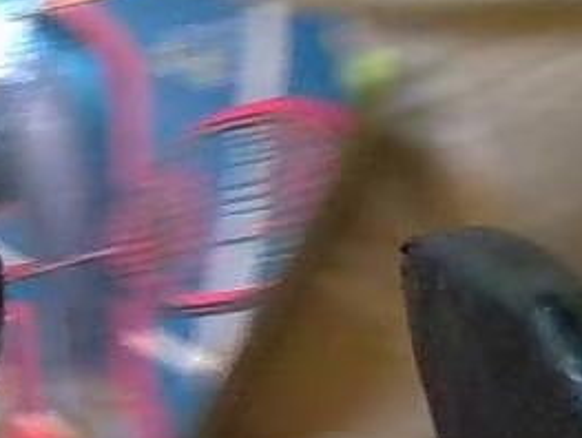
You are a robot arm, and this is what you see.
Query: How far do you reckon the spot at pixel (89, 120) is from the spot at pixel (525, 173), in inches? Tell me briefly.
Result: My estimate is 3.7 inches.
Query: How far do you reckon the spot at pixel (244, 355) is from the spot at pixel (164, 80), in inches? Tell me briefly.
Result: My estimate is 2.5 inches.
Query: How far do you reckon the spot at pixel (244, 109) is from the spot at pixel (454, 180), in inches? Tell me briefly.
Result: My estimate is 1.8 inches.
